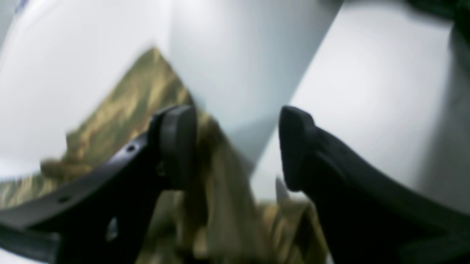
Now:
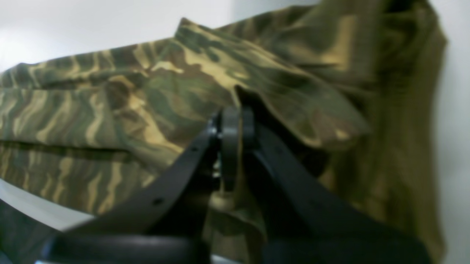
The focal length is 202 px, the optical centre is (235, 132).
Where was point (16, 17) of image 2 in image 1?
[1, 156]
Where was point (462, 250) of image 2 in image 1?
out of view
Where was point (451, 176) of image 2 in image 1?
out of view
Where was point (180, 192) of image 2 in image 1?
on the gripper
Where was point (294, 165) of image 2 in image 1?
on the gripper
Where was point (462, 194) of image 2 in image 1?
out of view
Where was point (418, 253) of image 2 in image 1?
on the gripper
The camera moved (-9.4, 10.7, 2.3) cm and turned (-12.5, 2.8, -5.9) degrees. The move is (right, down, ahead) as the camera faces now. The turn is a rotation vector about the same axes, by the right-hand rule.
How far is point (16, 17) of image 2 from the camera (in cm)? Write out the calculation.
Match in image 1: (1, 156)
Lens distortion: too large to triangulate
Depth by eye ~ 30.8 cm
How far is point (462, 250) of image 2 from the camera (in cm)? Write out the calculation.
Match in image 1: out of view, so can't triangulate
Depth by eye ~ 12.1 cm
